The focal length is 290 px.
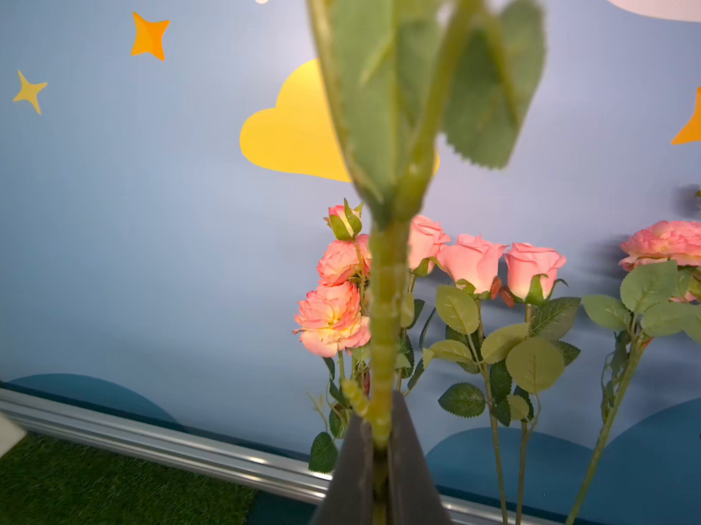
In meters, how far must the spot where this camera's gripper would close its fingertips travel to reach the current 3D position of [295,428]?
0.443

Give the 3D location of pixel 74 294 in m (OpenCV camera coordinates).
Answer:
(-0.441, 0.047, 0.512)

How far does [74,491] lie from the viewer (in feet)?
1.612

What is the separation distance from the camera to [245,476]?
1.540 ft

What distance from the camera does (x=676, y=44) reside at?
0.909 feet

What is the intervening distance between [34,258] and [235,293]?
0.340 meters

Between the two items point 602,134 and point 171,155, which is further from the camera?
point 171,155

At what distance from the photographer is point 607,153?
313 millimetres

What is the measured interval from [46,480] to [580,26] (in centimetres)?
92.5

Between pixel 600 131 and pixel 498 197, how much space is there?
5.03 inches

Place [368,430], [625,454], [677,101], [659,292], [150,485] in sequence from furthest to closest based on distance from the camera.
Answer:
[150,485]
[625,454]
[677,101]
[659,292]
[368,430]

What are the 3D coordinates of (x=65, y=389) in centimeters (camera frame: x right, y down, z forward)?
(-50.3, 21.0, 57.4)

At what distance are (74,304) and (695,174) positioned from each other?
0.879m

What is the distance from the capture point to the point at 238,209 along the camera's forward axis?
41.9 cm

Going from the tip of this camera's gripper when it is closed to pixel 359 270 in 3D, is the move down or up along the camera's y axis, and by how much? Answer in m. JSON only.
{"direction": "up", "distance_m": 0.041}

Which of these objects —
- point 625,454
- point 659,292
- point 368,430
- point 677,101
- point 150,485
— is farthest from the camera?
point 150,485

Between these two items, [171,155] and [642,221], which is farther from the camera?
[171,155]

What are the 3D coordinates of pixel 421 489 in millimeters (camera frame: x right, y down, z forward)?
(15, 45, 63)

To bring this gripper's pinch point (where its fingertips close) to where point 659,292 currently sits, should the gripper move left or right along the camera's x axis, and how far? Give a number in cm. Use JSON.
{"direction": "right", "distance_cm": 27.3}

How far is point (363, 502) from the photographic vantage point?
66 mm

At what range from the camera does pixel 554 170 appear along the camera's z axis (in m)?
0.329

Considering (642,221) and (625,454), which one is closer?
(642,221)

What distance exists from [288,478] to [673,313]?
0.512m

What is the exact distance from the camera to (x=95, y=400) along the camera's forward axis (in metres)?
0.567

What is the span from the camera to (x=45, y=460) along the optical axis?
0.530m

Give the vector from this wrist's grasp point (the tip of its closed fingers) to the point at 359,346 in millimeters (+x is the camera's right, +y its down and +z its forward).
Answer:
(1, 25, 178)

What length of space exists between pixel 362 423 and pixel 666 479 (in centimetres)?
57.7
